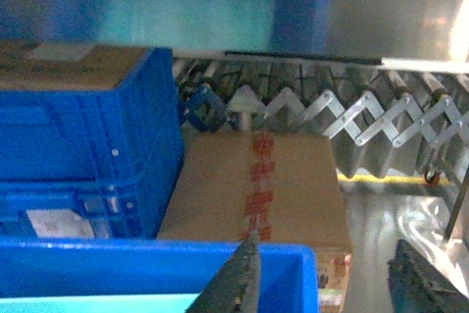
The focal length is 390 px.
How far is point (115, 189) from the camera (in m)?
0.647
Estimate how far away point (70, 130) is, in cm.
59.5
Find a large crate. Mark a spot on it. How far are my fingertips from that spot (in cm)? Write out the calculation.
Where the fingertips would meet: at (323, 249), depth ≈ 10.1 cm
Large crate: at (45, 132), depth ≈ 59.4 cm
Ahead = object depth - fingertip depth = 59.4 - 10.1 = 49.3 cm
Right of the fingertips ≈ -38.0 cm
Down from the fingertips ≈ -6.5 cm
Straight-line distance = √(ahead² + right² + down²) = √(49.3² + (-38.0)² + (-6.5)²) = 62.6 cm
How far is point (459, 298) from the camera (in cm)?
7.7
